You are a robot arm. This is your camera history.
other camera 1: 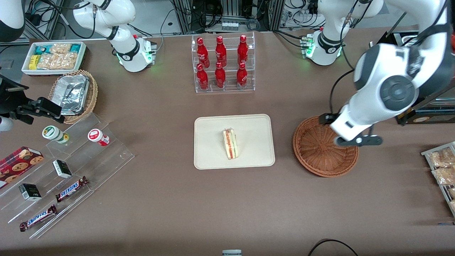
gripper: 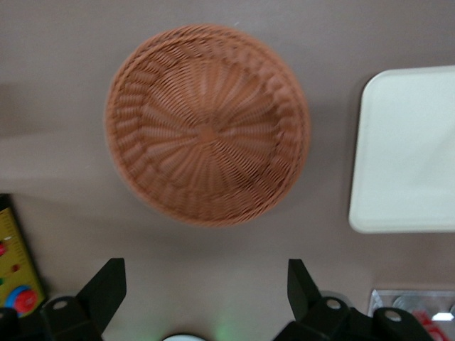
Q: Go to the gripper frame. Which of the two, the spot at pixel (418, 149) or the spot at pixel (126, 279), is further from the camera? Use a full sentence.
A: Between the spot at pixel (126, 279) and the spot at pixel (418, 149), the one that lies farther from the camera is the spot at pixel (126, 279).
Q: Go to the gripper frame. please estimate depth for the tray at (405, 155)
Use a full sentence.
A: The tray at (405, 155) appears at a camera distance of 0.436 metres.
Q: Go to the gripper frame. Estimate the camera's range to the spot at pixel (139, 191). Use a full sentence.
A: The spot at pixel (139, 191) sits 0.437 metres from the camera.
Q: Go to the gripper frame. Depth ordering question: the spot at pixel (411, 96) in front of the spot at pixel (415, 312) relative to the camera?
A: Yes
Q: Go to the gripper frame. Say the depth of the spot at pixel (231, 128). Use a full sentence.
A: Along the camera's viewing axis, the spot at pixel (231, 128) is 0.430 metres out.
